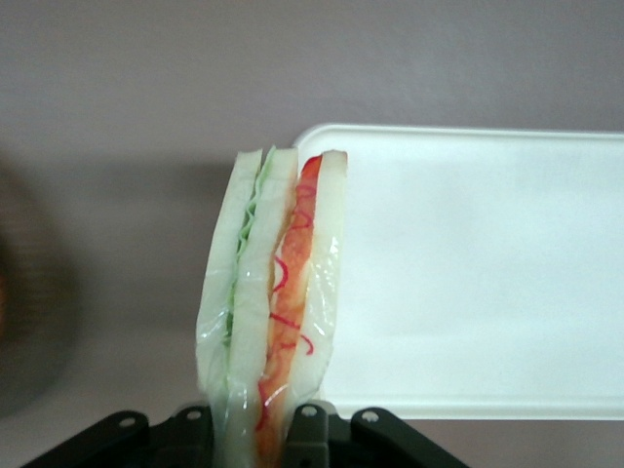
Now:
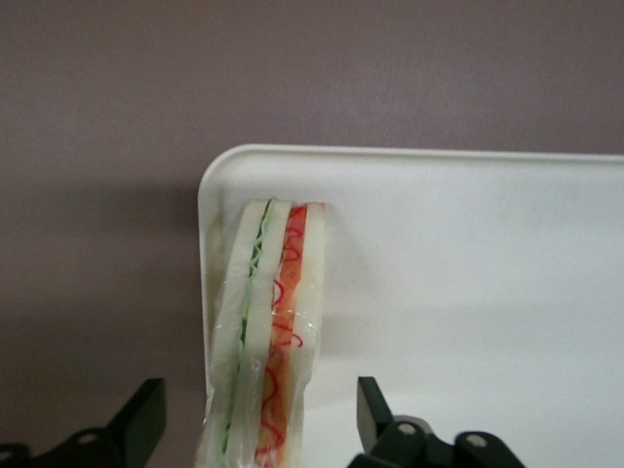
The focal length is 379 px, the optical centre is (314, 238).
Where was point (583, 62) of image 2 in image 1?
[589, 60]
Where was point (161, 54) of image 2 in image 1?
[261, 51]
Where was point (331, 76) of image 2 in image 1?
[394, 70]
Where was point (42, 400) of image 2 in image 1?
[156, 327]
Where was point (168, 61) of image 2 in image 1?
[266, 57]
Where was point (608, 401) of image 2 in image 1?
[592, 324]
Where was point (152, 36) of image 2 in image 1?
[254, 37]
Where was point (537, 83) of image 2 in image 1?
[553, 76]
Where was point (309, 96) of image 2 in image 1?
[376, 86]
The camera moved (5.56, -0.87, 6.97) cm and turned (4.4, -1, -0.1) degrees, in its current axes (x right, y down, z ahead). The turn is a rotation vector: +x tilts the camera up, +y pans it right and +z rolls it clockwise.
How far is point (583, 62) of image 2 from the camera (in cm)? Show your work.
Same point in image 1: (589, 60)
Lens distortion: small
Without the rotation = (589, 60) rotated by (-4.4, 1, 0.1) degrees = (590, 93)
Disparity in y = 93 - 62 = 31 px
Pixels from centre = 93 - 238 = -145 px
Depth = (focal length * move down - pixels from centre * move ahead) / disparity = (379 * (-0.87) - (-145) * 6.97) / 31 = (-329.73 - (-1010.65)) / 31 = 680.92 / 31 = 22.0 cm
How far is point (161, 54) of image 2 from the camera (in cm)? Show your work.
Same point in image 1: (261, 51)
Lens distortion: small
Without the rotation = (261, 51) rotated by (-4.4, 1, 0.1) degrees = (270, 86)
Disparity in x = 270 - 161 = 109 px
Pixels from centre = 270 - 314 = -44 px
Depth = (focal length * move right - pixels from centre * move ahead) / disparity = (379 * 5.56 - (-44) * 6.97) / 109 = (2107.24 - (-306.68)) / 109 = 2413.92 / 109 = 22.1 cm
